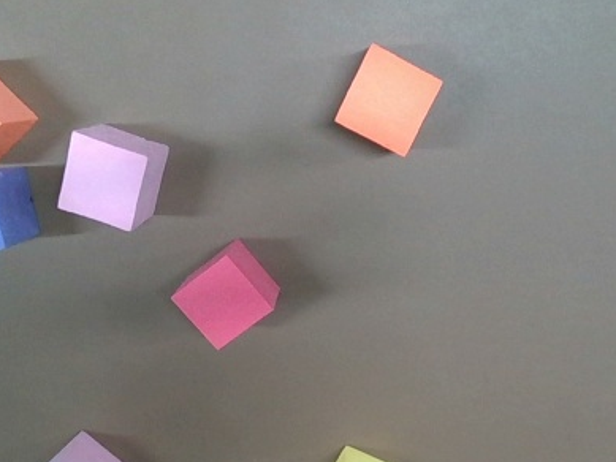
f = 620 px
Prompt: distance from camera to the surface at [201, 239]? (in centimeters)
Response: Approximately 55.0 cm.

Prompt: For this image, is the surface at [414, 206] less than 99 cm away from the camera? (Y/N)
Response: Y.

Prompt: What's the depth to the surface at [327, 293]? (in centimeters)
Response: Approximately 55.3 cm.

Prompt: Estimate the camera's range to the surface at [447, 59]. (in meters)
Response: Approximately 0.497 m.

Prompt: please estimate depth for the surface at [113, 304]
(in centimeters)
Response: Approximately 57.2 cm.

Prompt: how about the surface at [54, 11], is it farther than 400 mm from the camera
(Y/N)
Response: Y.

